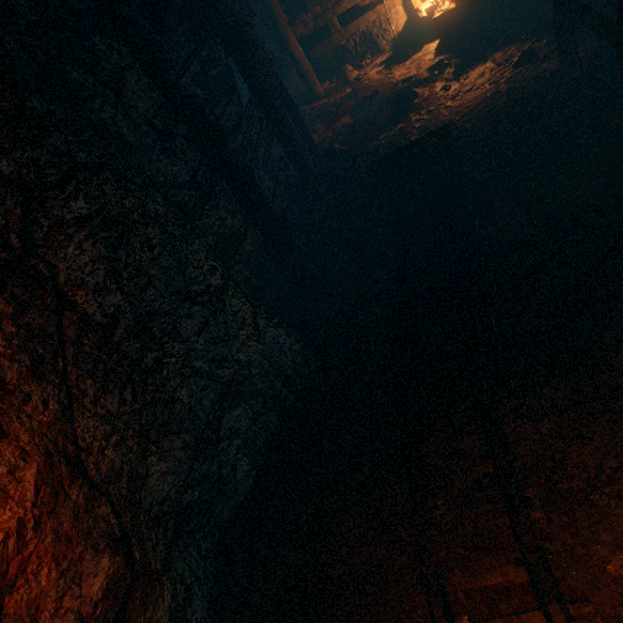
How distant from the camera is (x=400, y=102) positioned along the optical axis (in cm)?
983

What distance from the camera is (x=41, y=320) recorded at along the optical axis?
3250 millimetres

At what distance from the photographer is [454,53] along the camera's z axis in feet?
32.4

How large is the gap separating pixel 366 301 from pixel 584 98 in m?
4.11

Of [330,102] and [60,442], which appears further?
[330,102]

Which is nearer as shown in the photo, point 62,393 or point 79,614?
point 79,614

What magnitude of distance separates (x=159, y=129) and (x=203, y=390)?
2.73 meters

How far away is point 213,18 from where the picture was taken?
5.95 metres

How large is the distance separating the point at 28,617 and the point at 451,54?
11026mm

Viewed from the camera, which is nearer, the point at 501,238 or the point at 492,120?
the point at 501,238

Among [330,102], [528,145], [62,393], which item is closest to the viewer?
[62,393]

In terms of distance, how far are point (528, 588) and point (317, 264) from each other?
15.9 feet

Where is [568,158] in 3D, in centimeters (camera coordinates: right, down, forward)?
(313, -186, 604)

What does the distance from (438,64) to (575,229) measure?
6.17 meters

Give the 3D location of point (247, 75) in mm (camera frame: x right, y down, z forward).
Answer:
(-1028, -3649, 7454)

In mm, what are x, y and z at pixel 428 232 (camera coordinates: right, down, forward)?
(1542, -1034, 6433)

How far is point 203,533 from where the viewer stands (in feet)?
14.7

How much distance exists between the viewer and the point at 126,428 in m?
3.76

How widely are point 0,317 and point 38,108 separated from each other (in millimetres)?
1940

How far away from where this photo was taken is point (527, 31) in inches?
360

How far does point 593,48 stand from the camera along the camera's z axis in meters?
7.54

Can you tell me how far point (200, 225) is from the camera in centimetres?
569

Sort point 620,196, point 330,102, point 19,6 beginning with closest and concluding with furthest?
point 19,6 < point 620,196 < point 330,102
